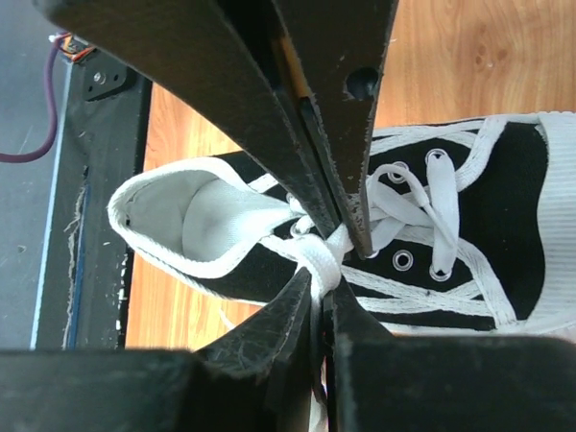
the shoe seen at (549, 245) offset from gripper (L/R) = 0.08 metres right.
